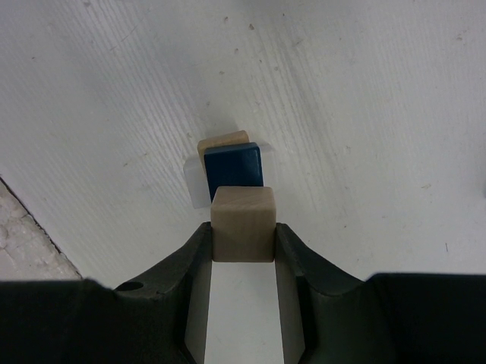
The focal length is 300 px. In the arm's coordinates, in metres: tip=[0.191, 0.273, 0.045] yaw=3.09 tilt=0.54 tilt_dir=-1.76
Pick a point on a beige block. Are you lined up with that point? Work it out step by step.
Beige block: at (242, 220)
Where the gripper would land: (246, 222)
Gap right in the image ≈ -0.002 m
Gap up in the image ≈ 0.008 m
Image right, in the arm's axes = (cos(yaw), sin(yaw)) = (cos(3.09), sin(3.09)) = (-0.999, 0.052)
Image up, in the arm's axes = (-sin(yaw), cos(yaw)) = (-0.052, -0.999)
Move = gap right * image right + gap up * image up = -0.002 * (-0.999, 0.052) + 0.008 * (-0.052, -0.999) = (0.002, -0.008) m
Goal = tip + move = (0.191, 0.273) + (0.002, -0.008) = (0.193, 0.265) m
Length of the move = sqrt(0.002^2 + (-0.008)^2) = 0.008 m
Lined up (within 0.02 m)? 0.008 < 0.02, so yes
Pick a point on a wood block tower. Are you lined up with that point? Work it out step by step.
Wood block tower: at (233, 165)
Where the gripper would land: (246, 222)
Gap right in the image ≈ -0.005 m
Gap up in the image ≈ 0.025 m
Image right, in the arm's axes = (cos(yaw), sin(yaw)) = (cos(3.09), sin(3.09)) = (-0.999, 0.052)
Image up, in the arm's axes = (-sin(yaw), cos(yaw)) = (-0.052, -0.999)
Move = gap right * image right + gap up * image up = -0.005 * (-0.999, 0.052) + 0.025 * (-0.052, -0.999) = (0.004, -0.025) m
Goal = tip + move = (0.191, 0.273) + (0.004, -0.025) = (0.195, 0.248) m
Length of the move = sqrt(0.004^2 + (-0.025)^2) = 0.025 m
Lined up (within 0.02 m)? 0.025 >= 0.02, so no
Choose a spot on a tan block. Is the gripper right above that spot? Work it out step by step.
Tan block: at (221, 142)
Where the gripper would land: (246, 222)
Gap right in the image ≈ -0.012 m
Gap up in the image ≈ 0.033 m
Image right, in the arm's axes = (cos(yaw), sin(yaw)) = (cos(3.09), sin(3.09)) = (-0.999, 0.052)
Image up, in the arm's axes = (-sin(yaw), cos(yaw)) = (-0.052, -0.999)
Move = gap right * image right + gap up * image up = -0.012 * (-0.999, 0.052) + 0.033 * (-0.052, -0.999) = (0.010, -0.034) m
Goal = tip + move = (0.191, 0.273) + (0.010, -0.034) = (0.201, 0.239) m
Length of the move = sqrt(0.010^2 + (-0.034)^2) = 0.035 m
Lined up (within 0.02 m)? 0.035 >= 0.02, so no
